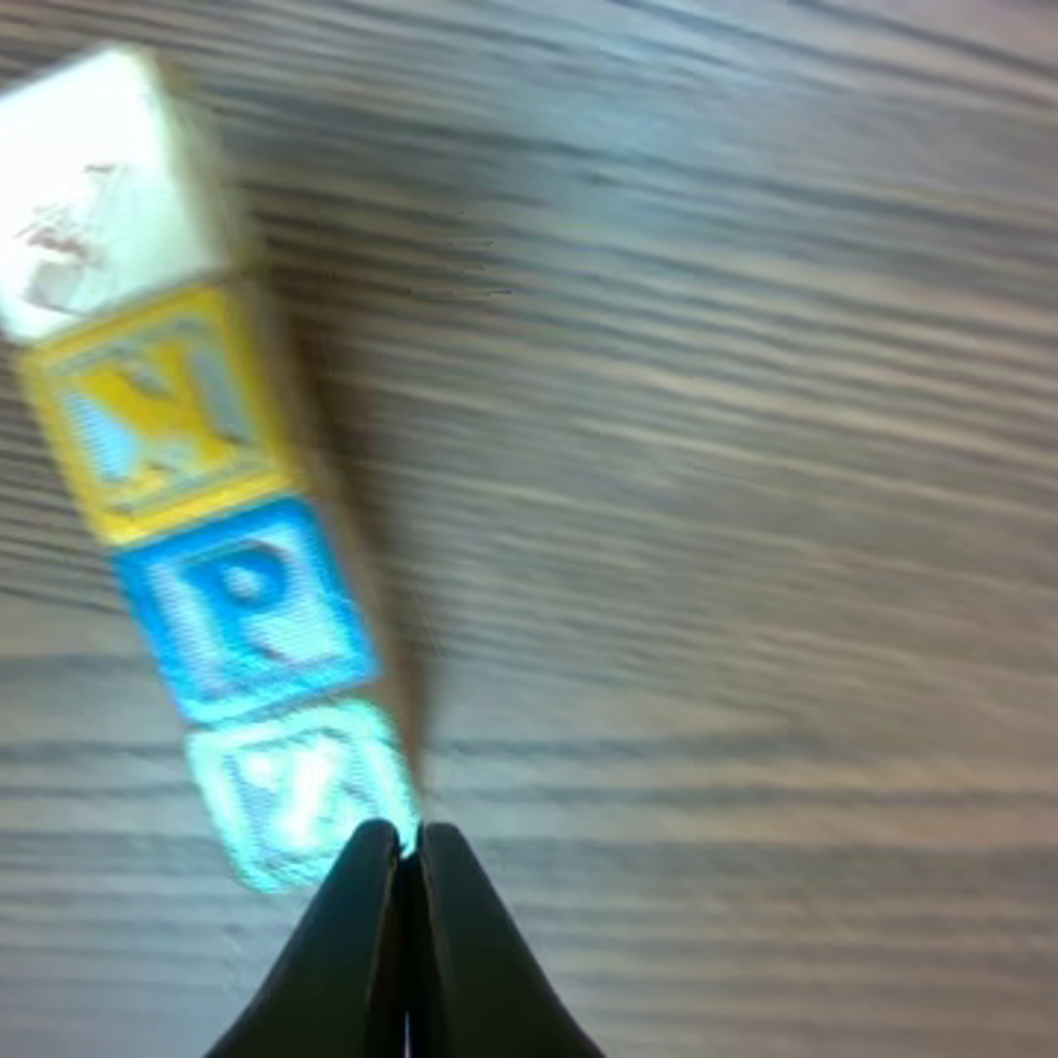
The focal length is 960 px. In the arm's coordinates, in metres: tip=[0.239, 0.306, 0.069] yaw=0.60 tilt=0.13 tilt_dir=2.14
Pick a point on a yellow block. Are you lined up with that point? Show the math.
Yellow block: pixel (148, 386)
Going straight down, the gripper lands at: (403, 596)
Offset right in the picture ≈ -0.034 m
Offset up in the picture ≈ 0.042 m
Picture right, in the arm's axes = (cos(yaw), sin(yaw)) = (cos(0.60), sin(0.60)) = (0.825, 0.565)
Picture up, in the arm's axes = (-sin(yaw), cos(yaw)) = (-0.565, 0.825)
Move = offset right × picture right + offset up × picture up = -0.034 × (0.825, 0.565) + 0.042 × (-0.565, 0.825) = (-0.052, 0.015) m
Target = tip + move = (0.239, 0.306) + (-0.052, 0.015) = (0.187, 0.321) m
Distance to move = √((-0.052)² + 0.015²) = 0.054 m
Lined up (within 0.02 m)? 0.054 ≥ 0.02, so no
